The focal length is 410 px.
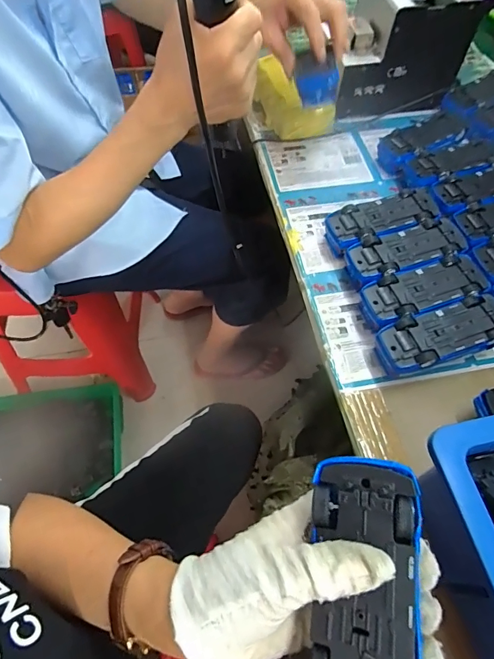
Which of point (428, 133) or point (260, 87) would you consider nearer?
point (428, 133)

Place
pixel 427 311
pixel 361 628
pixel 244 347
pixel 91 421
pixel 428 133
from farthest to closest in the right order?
pixel 244 347 > pixel 91 421 > pixel 428 133 > pixel 427 311 > pixel 361 628

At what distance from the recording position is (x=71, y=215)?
455 millimetres

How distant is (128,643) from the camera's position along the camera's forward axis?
244 mm

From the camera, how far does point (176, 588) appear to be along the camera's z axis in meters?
0.221

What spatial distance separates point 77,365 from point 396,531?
3.103 ft

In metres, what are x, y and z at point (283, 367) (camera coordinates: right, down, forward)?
(0.104, 0.108, 1.181)

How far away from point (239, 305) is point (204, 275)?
4.43 inches

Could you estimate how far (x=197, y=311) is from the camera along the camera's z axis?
1.278 m

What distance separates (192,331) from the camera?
1.251 metres

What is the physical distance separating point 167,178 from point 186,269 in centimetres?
22.2

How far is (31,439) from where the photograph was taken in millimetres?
1029

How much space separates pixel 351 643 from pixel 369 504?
65 mm

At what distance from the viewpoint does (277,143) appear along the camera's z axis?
60.0cm

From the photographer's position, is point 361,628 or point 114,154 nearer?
point 361,628

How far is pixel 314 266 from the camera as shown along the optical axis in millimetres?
494

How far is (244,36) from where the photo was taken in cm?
35.7

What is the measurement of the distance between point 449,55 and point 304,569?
2.227ft

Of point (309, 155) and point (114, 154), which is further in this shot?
point (309, 155)

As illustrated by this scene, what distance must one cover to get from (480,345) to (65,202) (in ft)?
1.474

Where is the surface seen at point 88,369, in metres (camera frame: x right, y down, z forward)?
(-0.397, 0.099, 1.033)

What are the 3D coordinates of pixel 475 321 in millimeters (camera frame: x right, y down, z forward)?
(225, -8, 407)

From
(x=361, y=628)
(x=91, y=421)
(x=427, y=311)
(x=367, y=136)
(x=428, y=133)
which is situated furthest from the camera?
(x=91, y=421)
